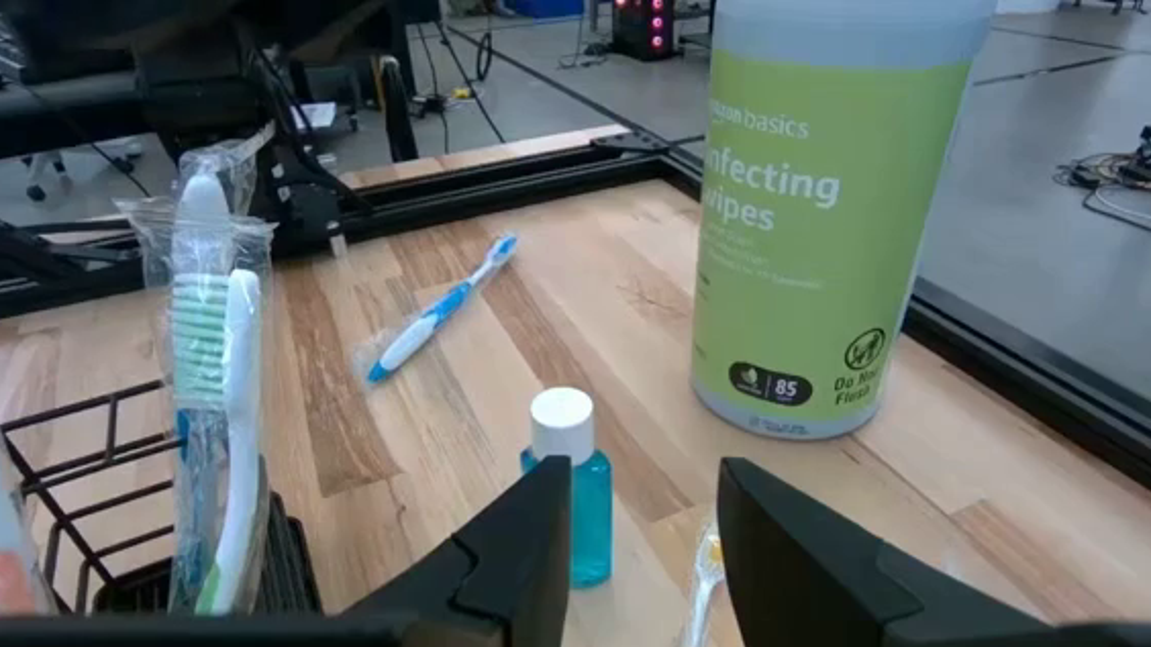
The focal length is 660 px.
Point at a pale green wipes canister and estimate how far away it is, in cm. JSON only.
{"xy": [837, 88], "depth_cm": 24.4}
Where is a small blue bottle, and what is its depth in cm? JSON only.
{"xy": [562, 407], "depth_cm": 23.6}
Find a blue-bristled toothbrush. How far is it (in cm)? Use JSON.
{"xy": [433, 317], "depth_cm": 44.3}
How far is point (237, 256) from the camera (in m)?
0.136
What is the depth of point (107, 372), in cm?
41.9
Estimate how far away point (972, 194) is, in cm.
275.7
